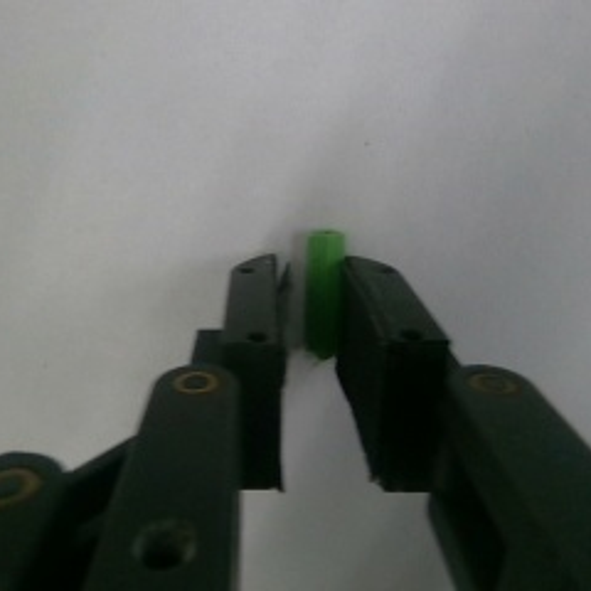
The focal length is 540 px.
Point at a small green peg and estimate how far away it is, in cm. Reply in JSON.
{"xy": [326, 294], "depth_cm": 9.5}
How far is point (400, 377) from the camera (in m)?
0.07
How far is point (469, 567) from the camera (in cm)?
6.4
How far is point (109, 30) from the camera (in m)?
0.10
